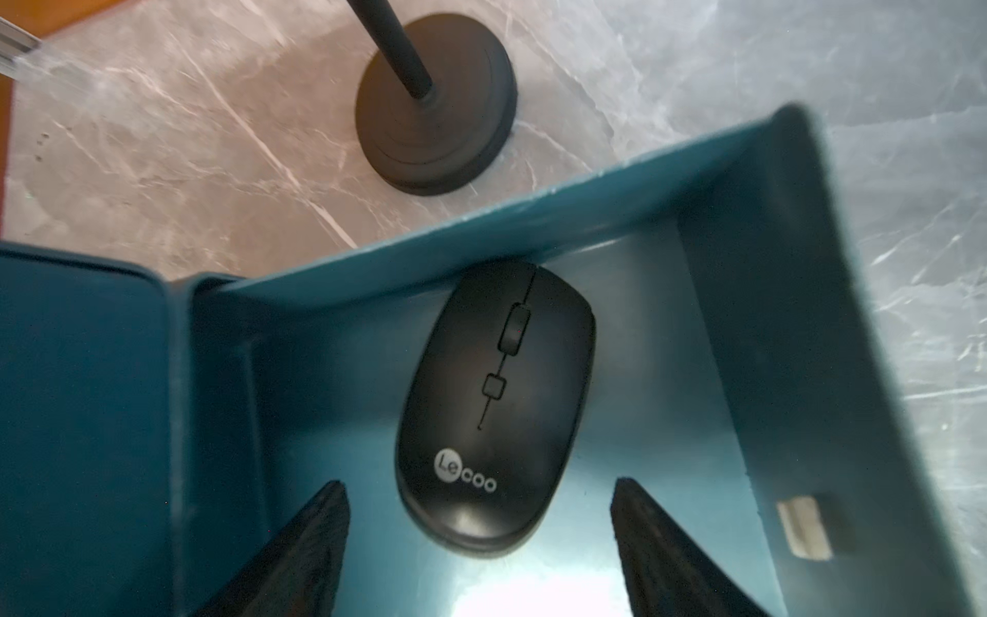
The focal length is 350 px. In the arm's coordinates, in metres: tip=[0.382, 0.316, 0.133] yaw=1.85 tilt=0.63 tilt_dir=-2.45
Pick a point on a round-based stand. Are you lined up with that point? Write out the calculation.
Round-based stand: pixel (433, 140)
Where the gripper would land if it went straight down: (497, 479)
Offset right in the picture ≈ -0.064 m
Offset up in the picture ≈ 0.161 m
Picture right, in the arm's axes = (cos(yaw), sin(yaw)) = (cos(1.85), sin(1.85)) = (-0.276, 0.961)
Picture up, in the arm's axes = (-sin(yaw), cos(yaw)) = (-0.961, -0.276)
Move = offset right × picture right + offset up × picture up = -0.064 × (-0.276, 0.961) + 0.161 × (-0.961, -0.276) = (-0.137, -0.106) m
New position = tip + move = (0.382, 0.316) + (-0.137, -0.106) = (0.245, 0.210) m
Length of the move = √((-0.137)² + (-0.106)²) = 0.173 m
Lined up (within 0.02 m)? 0.173 ≥ 0.02, so no
